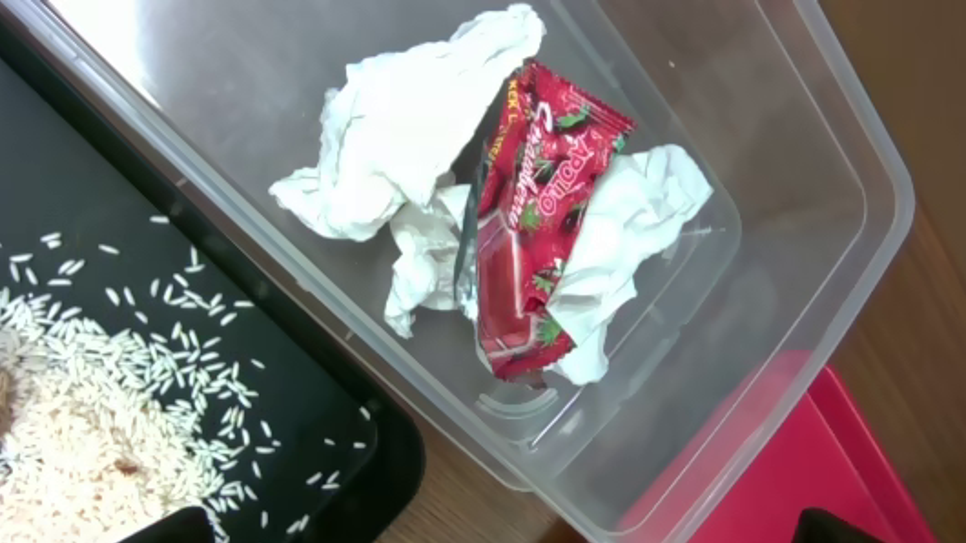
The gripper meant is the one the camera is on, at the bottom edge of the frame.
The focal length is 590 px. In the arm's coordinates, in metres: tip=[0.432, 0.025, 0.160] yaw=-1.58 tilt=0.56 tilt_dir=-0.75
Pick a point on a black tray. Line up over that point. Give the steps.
Black tray: pixel (19, 148)
Going straight down, the gripper lands at: (347, 389)
Error right in the image ≈ -0.111 m
Error up in the image ≈ 0.089 m
Image right, in the arm's axes = (cos(yaw), sin(yaw)) = (cos(-1.58), sin(-1.58)) = (-0.009, -1.000)
Image up, in the arm's axes = (-sin(yaw), cos(yaw)) = (1.000, -0.009)
Move = error right * image right + error up * image up = -0.111 * (-0.009, -1.000) + 0.089 * (1.000, -0.009) = (0.090, 0.110) m
Goal = tip + move = (0.432, 0.025) + (0.090, 0.110) = (0.522, 0.135) m
Length of the move = sqrt(0.090^2 + 0.110^2) = 0.142 m
Lined up before the move (within 0.02 m)? 0.142 >= 0.02, so no
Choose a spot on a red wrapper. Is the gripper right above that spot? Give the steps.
Red wrapper: pixel (562, 135)
Going straight down, the gripper lands at: (347, 389)
Error right in the image ≈ 0.080 m
Error up in the image ≈ 0.106 m
Image right, in the arm's axes = (cos(yaw), sin(yaw)) = (cos(-1.58), sin(-1.58)) = (-0.009, -1.000)
Image up, in the arm's axes = (-sin(yaw), cos(yaw)) = (1.000, -0.009)
Move = error right * image right + error up * image up = 0.080 * (-0.009, -1.000) + 0.106 * (1.000, -0.009) = (0.105, -0.081) m
Goal = tip + move = (0.432, 0.025) + (0.105, -0.081) = (0.537, -0.056) m
Length of the move = sqrt(0.105^2 + (-0.081)^2) = 0.133 m
Lined up (within 0.02 m)? 0.133 >= 0.02, so no
